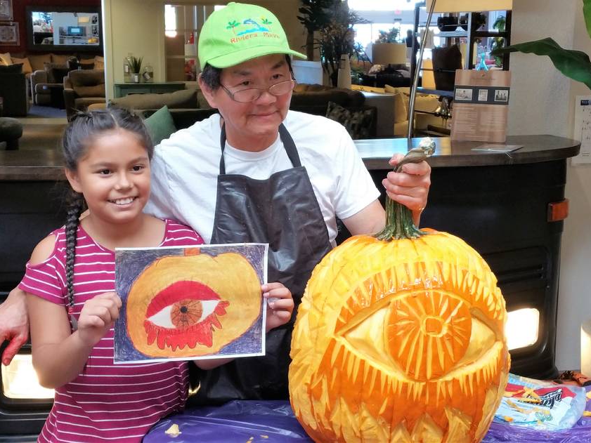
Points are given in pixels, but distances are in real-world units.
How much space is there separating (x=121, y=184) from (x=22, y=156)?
4.34 ft

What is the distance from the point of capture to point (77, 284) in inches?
56.7

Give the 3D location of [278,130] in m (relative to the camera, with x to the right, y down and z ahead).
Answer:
(-0.04, -0.20, 1.71)

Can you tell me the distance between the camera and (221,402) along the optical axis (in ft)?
5.31

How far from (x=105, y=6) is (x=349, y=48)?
4.19 m

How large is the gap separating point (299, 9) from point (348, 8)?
654 mm

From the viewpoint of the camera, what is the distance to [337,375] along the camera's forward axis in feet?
4.20

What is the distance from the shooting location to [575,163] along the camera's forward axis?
10.8 ft

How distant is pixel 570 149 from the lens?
2.90 meters

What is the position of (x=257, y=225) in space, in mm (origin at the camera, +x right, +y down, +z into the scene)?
(-81, 8, 1636)

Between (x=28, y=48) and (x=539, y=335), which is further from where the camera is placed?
(x=28, y=48)

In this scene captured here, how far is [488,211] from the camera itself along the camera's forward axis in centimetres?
279

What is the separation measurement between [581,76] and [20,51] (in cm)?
1659

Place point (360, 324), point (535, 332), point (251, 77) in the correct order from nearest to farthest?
point (360, 324), point (251, 77), point (535, 332)

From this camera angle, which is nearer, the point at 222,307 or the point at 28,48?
the point at 222,307

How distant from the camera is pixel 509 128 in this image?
11.4 ft

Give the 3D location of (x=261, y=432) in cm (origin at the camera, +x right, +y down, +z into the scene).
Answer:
(-6, 40, 145)

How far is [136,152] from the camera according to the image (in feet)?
4.69

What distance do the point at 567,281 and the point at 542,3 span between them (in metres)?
1.24

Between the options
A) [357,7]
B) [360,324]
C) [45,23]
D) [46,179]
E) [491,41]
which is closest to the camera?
[360,324]

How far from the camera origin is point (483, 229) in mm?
2806

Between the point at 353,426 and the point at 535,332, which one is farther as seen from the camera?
the point at 535,332

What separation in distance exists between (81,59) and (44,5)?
4.88 ft
